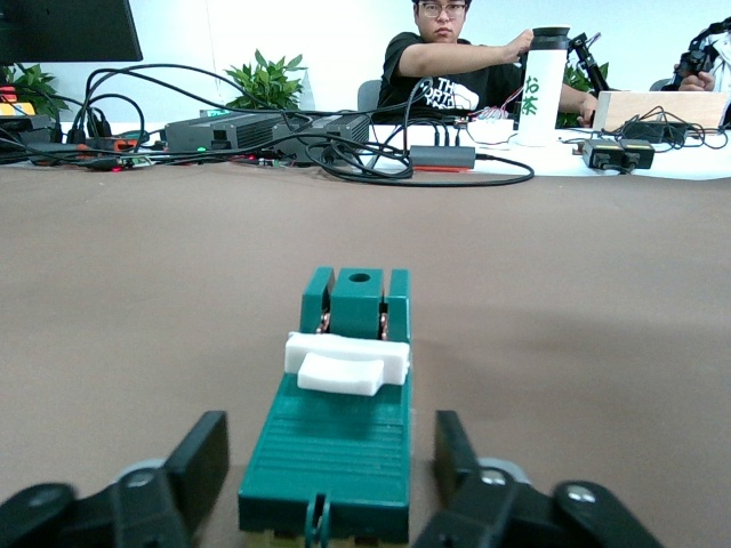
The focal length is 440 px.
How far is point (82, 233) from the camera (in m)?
0.381
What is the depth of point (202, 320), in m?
0.248
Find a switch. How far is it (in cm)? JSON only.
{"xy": [338, 428], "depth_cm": 13.1}
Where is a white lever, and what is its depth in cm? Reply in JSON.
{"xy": [347, 363], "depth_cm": 13.9}
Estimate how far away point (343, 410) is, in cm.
13.8
